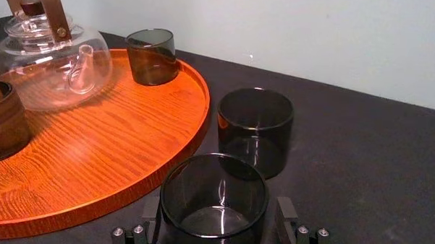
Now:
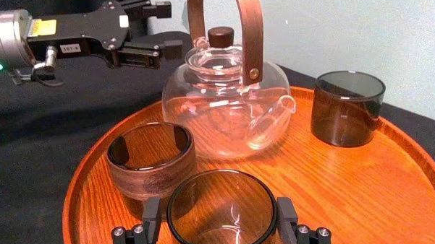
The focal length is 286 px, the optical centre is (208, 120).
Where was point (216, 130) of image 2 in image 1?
[45, 84]
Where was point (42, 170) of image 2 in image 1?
out of view
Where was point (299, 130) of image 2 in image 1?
[124, 79]
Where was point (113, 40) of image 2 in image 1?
out of view
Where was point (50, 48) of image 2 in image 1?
out of view
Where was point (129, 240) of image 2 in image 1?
on the gripper
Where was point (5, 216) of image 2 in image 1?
out of view
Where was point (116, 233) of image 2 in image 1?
on the gripper
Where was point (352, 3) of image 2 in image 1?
out of view
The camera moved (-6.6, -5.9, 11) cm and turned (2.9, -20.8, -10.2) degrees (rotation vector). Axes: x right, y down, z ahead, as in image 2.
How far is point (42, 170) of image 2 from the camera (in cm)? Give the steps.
In image 1: out of view, so can't triangulate
Depth ≈ 33.7 cm
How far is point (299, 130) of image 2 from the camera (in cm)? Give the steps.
In image 1: (124, 79)
Lens distortion: small
Without the rotation = (124, 79) rotated by (-2.9, 20.8, 10.2) degrees = (237, 90)
Shift in x = 237 - 299 = -62 px
Pixels from centre = 237 - 208 = 29 px
Depth = (focal length × move right - pixels from centre × move ahead) / shift = (286 × (-6.6) - 29 × 11) / (-62) = (-1887.6 - 319) / (-62) = -2206.6 / (-62) = 35.6 cm
